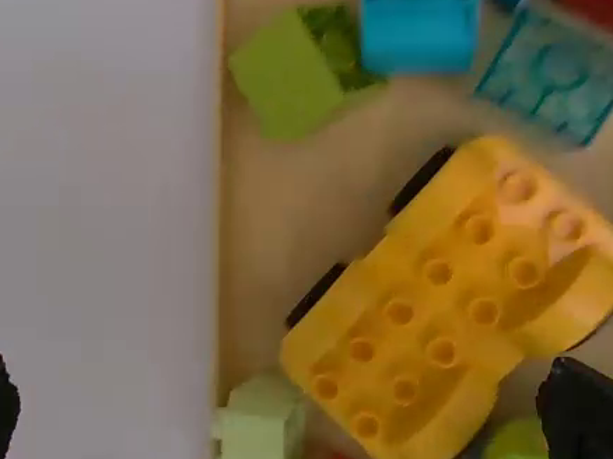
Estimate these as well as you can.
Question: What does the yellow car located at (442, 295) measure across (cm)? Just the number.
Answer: 5.3

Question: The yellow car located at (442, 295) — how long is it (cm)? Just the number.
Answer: 9.8

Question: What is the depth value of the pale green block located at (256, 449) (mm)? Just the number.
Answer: 169

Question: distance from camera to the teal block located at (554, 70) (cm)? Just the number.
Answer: 15.3

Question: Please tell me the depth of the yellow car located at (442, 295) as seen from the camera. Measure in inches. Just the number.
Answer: 6.3

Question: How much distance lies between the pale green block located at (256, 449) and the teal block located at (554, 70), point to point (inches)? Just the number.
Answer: 5.6

